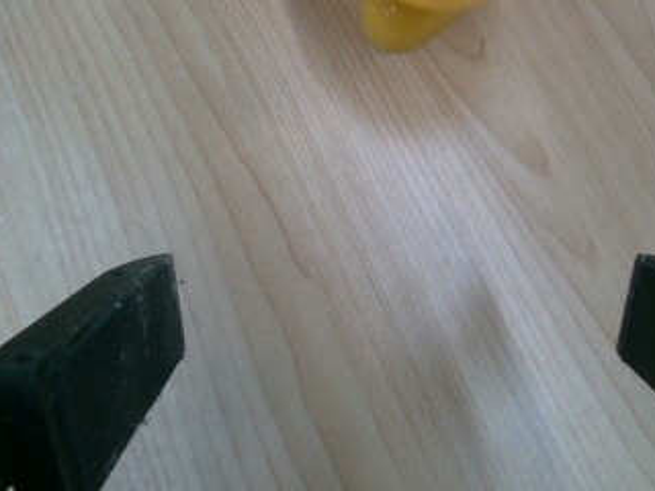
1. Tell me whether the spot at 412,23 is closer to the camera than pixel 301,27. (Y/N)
Y
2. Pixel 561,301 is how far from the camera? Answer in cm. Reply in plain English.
About 14.9cm from the camera.
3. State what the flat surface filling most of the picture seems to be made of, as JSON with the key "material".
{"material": "wood or wood-look laminate"}
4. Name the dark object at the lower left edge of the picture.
A black gripper finger
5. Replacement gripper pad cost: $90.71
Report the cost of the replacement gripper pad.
The replacement gripper pad costs $90.71.
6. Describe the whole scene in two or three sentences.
A camera looks down at a pale surface with wood grain running diagonally across it. Two black gripper fingers come in from the left and right edges, with nothing between them. Part of a smooth yellow object is visible at the top edge, and soft shadows and reflections fall across the surface.
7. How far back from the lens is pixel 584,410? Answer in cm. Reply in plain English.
It's 14.4cm away.
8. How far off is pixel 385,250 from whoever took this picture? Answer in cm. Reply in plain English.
15.8cm from the camera.
